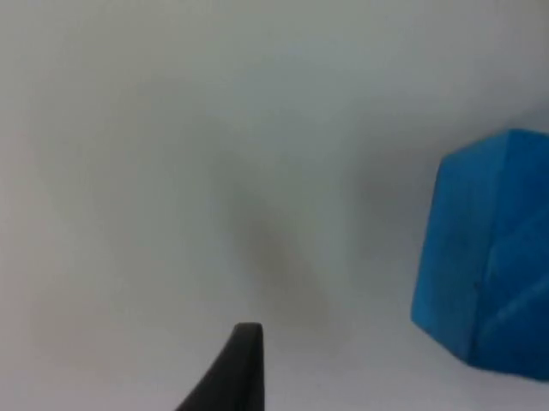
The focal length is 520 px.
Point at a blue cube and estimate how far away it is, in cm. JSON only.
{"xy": [487, 253], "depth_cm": 10.7}
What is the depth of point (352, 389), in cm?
15.5
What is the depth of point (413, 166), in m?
0.157
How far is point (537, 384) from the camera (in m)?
0.154
